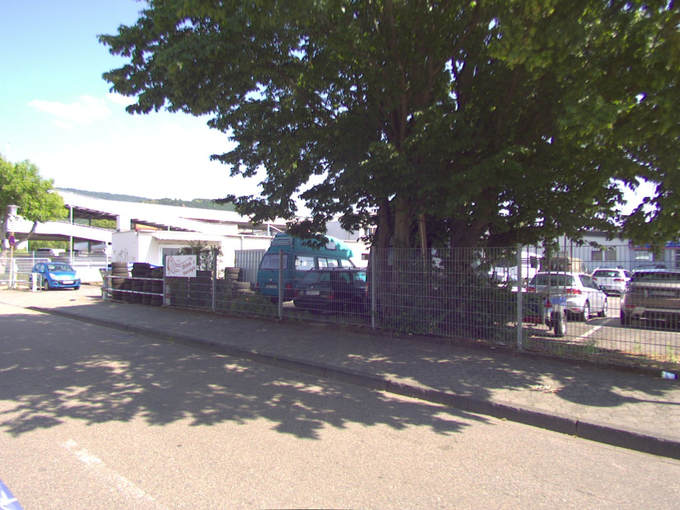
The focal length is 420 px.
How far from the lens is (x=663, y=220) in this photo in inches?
227

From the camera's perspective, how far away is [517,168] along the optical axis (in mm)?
6989

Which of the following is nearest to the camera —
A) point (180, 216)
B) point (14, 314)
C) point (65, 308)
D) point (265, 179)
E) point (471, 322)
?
point (471, 322)

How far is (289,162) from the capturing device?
35.4 ft

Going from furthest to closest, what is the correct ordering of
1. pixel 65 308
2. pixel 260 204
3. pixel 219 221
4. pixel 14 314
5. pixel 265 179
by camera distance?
pixel 219 221
pixel 65 308
pixel 14 314
pixel 265 179
pixel 260 204

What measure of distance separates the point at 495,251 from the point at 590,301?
727 centimetres

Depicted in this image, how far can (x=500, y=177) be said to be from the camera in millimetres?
6790

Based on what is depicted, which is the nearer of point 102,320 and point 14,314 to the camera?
point 102,320

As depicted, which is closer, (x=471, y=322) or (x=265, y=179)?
(x=471, y=322)

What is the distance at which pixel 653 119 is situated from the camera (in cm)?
516

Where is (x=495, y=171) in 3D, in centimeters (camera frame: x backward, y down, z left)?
(-643, -120, -228)

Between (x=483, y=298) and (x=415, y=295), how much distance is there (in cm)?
152

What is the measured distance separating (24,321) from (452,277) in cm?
1064

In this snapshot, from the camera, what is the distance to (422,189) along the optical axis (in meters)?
7.86

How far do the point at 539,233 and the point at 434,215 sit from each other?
202cm

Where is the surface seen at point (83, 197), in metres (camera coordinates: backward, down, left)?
(-41.64, -5.67, 26.25)

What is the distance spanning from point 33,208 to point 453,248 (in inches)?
1431

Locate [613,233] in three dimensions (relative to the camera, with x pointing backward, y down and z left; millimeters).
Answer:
(-6810, -319, -4167)

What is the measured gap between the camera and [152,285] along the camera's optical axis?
1321cm

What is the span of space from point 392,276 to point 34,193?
1430 inches

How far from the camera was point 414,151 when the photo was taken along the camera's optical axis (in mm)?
6598

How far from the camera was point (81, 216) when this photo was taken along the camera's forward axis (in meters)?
48.5

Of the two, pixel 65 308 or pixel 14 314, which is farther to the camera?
pixel 65 308
